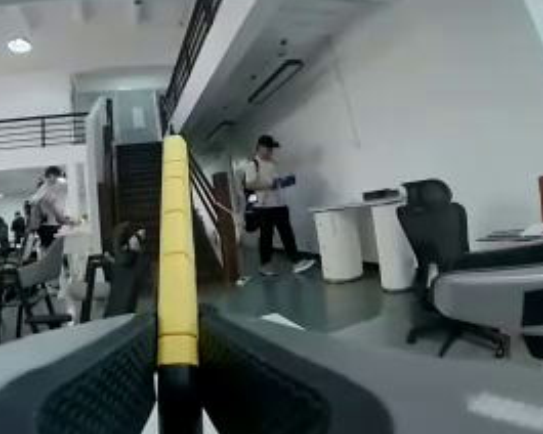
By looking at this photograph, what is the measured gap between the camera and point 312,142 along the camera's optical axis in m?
3.955

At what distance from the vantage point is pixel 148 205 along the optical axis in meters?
4.782

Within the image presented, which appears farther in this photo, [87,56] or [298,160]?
[87,56]

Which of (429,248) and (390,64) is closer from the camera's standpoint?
(429,248)

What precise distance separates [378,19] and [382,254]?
2.105m

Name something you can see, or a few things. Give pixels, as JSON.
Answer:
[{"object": "knife", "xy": [175, 261]}]

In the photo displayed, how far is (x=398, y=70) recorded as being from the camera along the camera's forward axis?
263.8 cm

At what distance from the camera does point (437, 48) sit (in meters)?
2.245

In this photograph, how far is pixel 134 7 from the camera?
17.533 ft

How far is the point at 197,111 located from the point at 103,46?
3.762 meters

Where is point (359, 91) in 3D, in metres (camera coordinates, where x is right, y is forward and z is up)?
(0.954, 3.103, 1.249)

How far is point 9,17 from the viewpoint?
157.04 inches

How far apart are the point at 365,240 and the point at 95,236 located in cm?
294.1

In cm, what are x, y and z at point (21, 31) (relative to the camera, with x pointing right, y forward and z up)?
(-529.0, 445.3, 406.6)

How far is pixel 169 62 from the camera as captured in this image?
6.397 meters

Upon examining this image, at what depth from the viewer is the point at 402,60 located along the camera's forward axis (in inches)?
100.73

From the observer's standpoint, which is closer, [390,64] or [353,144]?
[390,64]

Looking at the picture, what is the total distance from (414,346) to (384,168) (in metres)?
1.623
